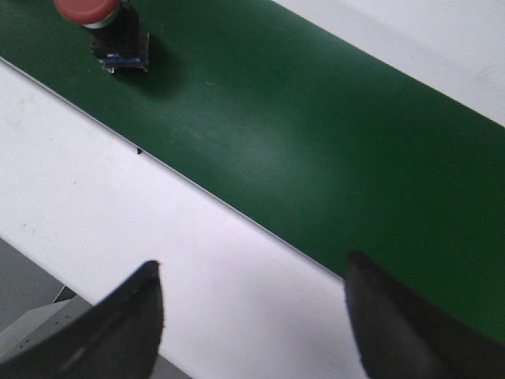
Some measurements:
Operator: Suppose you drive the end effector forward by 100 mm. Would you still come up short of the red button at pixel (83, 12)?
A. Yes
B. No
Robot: A. Yes
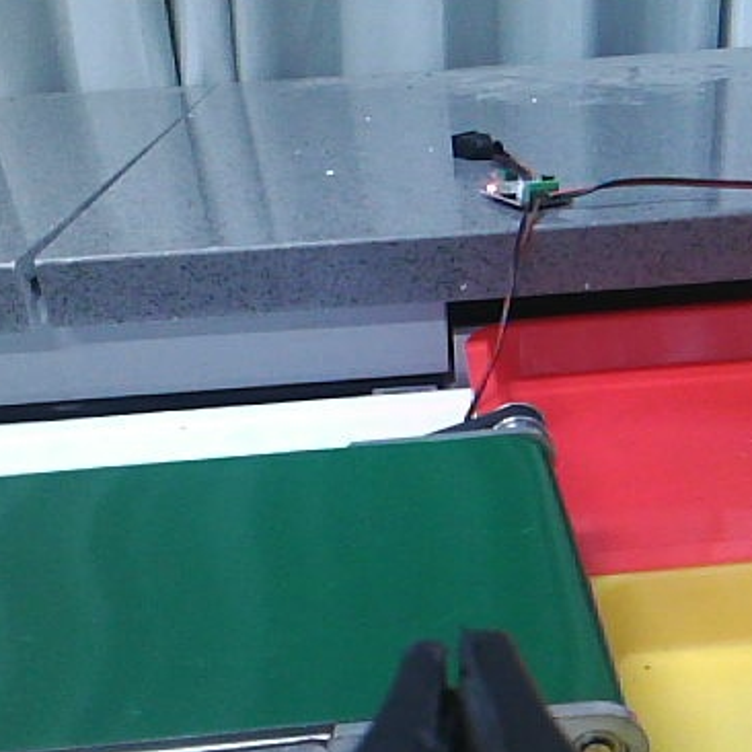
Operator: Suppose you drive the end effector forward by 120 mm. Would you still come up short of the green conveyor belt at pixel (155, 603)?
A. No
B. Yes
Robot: B. Yes
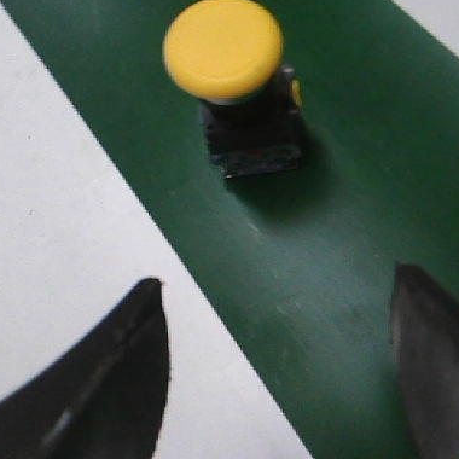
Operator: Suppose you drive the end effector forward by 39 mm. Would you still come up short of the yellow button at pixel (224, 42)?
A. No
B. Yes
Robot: B. Yes
